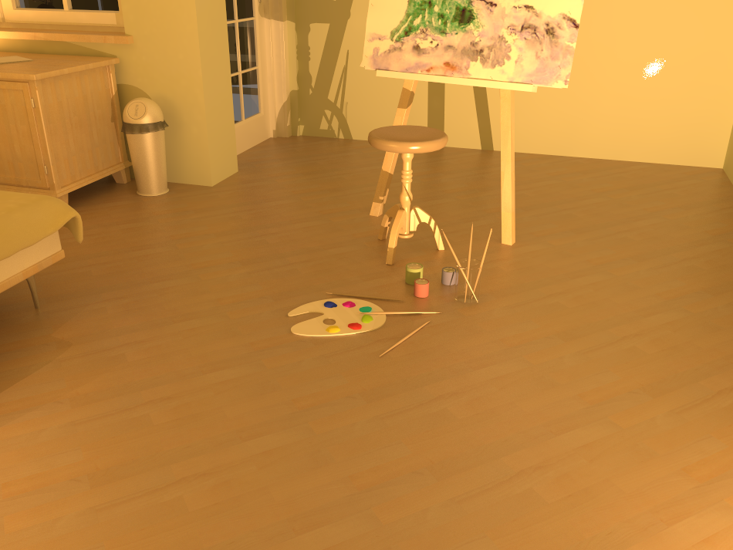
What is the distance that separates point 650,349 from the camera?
2393 millimetres

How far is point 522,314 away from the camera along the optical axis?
8.61ft

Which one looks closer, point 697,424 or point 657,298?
point 697,424

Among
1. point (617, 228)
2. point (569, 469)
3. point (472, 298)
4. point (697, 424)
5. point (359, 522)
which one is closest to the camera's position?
point (359, 522)

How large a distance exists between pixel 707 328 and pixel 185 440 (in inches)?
74.6

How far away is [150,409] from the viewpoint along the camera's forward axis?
2054mm

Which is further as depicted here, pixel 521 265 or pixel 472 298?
pixel 521 265

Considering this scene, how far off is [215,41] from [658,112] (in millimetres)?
2857

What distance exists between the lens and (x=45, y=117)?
344 centimetres

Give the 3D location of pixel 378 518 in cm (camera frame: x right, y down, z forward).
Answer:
(3, 59, 166)

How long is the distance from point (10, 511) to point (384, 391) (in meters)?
1.06

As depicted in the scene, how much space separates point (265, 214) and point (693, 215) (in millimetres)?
2294

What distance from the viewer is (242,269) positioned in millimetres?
2990

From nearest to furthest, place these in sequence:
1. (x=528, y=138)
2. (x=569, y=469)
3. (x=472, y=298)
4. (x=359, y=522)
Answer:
(x=359, y=522) → (x=569, y=469) → (x=472, y=298) → (x=528, y=138)

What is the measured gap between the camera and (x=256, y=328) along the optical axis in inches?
99.0

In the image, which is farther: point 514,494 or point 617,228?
point 617,228

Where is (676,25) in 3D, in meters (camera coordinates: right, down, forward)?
(1.94, -1.56, 4.27)

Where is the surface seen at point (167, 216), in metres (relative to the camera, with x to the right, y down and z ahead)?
(-1.05, -0.31, 3.61)

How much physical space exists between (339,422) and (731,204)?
9.60ft

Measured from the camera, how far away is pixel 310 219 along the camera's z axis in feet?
11.7

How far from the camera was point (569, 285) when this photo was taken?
9.38 ft

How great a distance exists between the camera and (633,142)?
461 centimetres

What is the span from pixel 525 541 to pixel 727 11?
3.86 metres
